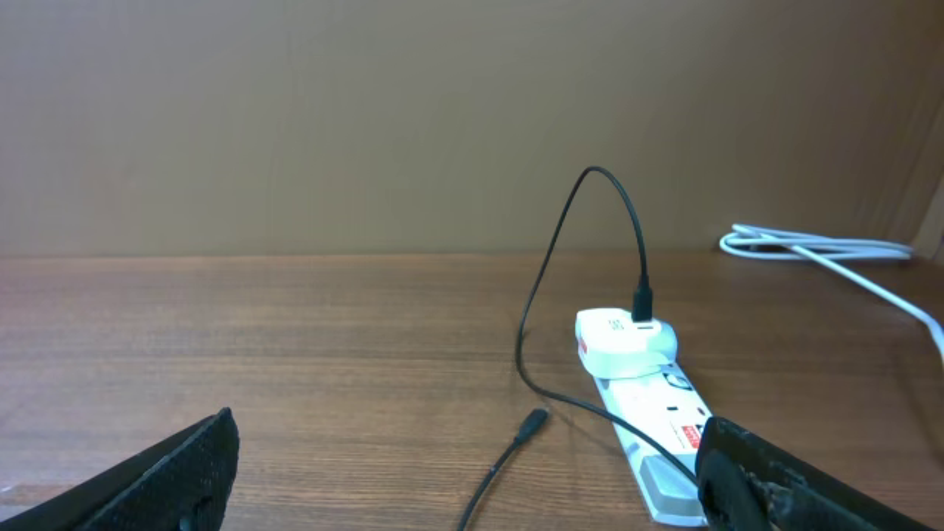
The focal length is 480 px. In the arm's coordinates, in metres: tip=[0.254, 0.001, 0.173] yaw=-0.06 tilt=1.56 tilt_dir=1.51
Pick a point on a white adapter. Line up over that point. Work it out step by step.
White adapter: pixel (627, 342)
Spot straight below the gripper: below the image
Error right in the image ~ 0.111 m
Error up in the image ~ 0.214 m
Image right, in the arm's axes = (cos(yaw), sin(yaw)) = (cos(-0.06), sin(-0.06)) = (0.998, -0.060)
Image up, in the arm's axes = (-sin(yaw), cos(yaw)) = (0.060, 0.998)
Move = error right * image right + error up * image up = 0.111 * (0.998, -0.060) + 0.214 * (0.060, 0.998) = (0.124, 0.207) m
Goal = tip + move = (0.254, 0.001) + (0.124, 0.207) = (0.378, 0.208) m
Length of the move = sqrt(0.124**2 + 0.207**2) = 0.241 m
Lined up already (within 0.02 m)? 0.241 >= 0.02, so no
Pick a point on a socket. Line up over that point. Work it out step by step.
Socket: pixel (646, 401)
Spot straight below the gripper: below the image
Error right in the image ~ 0.119 m
Error up in the image ~ 0.186 m
Image right, in the arm's axes = (cos(yaw), sin(yaw)) = (cos(-0.06), sin(-0.06)) = (0.998, -0.060)
Image up, in the arm's axes = (-sin(yaw), cos(yaw)) = (0.060, 0.998)
Move = error right * image right + error up * image up = 0.119 * (0.998, -0.060) + 0.186 * (0.060, 0.998) = (0.130, 0.178) m
Goal = tip + move = (0.254, 0.001) + (0.130, 0.178) = (0.384, 0.179) m
Length of the move = sqrt(0.130**2 + 0.178**2) = 0.220 m
Lined up already (within 0.02 m)? 0.220 >= 0.02, so no
